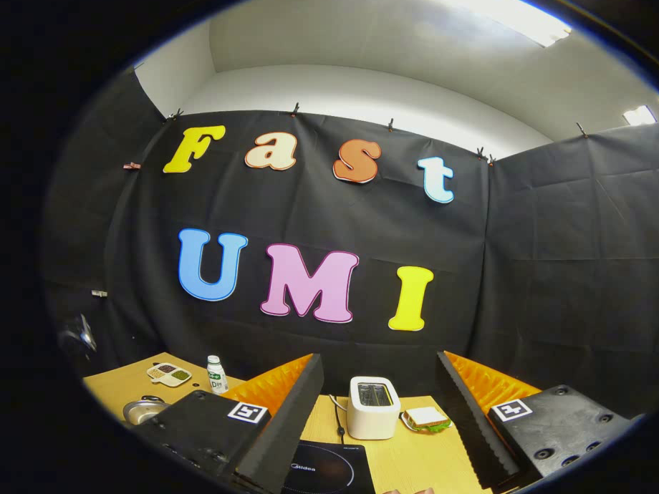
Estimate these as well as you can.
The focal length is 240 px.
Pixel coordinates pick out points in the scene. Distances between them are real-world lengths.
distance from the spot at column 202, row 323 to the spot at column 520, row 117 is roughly 321.7 centimetres
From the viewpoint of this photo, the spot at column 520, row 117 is 142.4 centimetres away.
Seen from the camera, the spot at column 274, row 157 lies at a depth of 101.1 centimetres.
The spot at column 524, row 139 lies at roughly 142.7 centimetres from the camera.
